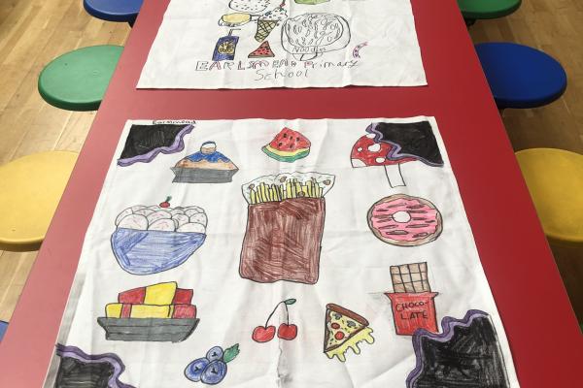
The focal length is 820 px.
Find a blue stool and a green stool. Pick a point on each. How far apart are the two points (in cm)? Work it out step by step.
Blue stool: pixel (521, 75), depth ≈ 255.6 cm
Green stool: pixel (79, 78), depth ≈ 257.6 cm
Gap across the image ≈ 137.7 cm
Depth gap = 257.6 - 255.6 = 2.0 cm
Straight-line distance = √(gap across the image² + depth gap²) = √(137.7² + 2.0²) = 137.7 cm
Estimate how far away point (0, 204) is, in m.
2.23
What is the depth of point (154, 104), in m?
2.09
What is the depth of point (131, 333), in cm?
162.2
